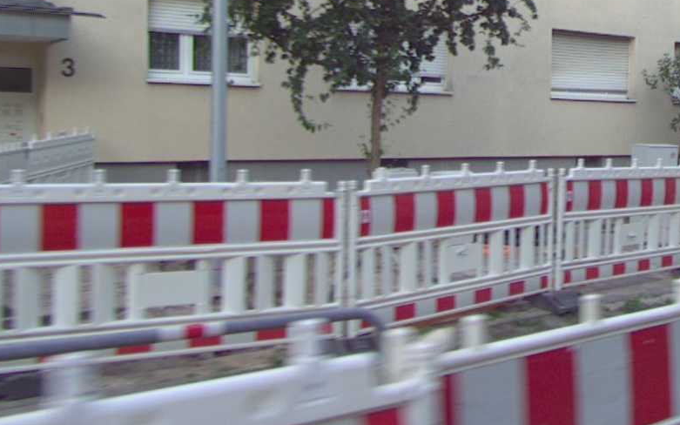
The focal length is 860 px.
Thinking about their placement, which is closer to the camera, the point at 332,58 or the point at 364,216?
the point at 364,216

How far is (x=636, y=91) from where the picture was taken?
18.1 meters

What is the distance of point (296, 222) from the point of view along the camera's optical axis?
547 centimetres

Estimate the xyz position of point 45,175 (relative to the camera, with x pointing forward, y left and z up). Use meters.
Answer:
(11.34, 3.56, 0.47)

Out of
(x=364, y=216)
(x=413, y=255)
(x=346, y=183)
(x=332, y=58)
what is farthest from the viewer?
(x=346, y=183)

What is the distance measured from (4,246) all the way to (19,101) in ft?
29.1

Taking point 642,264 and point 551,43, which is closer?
point 642,264

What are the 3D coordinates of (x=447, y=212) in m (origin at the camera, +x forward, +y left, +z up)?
(6.10, -0.76, 0.00)

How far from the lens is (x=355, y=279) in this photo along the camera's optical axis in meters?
8.71

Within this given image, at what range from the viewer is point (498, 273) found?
27.5 feet

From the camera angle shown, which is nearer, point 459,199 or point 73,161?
point 459,199

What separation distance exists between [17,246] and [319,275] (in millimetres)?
5012

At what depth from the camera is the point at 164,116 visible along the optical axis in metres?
13.4

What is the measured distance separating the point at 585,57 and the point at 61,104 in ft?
33.9

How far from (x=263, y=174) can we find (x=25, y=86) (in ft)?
11.9

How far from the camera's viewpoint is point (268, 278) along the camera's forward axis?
989 cm

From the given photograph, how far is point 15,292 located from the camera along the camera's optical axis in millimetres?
7845

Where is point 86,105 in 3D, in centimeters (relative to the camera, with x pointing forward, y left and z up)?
(1288, 353, 148)

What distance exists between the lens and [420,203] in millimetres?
5947

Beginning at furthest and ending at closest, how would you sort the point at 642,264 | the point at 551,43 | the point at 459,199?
the point at 551,43 → the point at 642,264 → the point at 459,199

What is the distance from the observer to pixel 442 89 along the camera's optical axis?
15.6 m

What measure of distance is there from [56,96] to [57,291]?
5535mm

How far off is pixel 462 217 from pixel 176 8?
8.55m
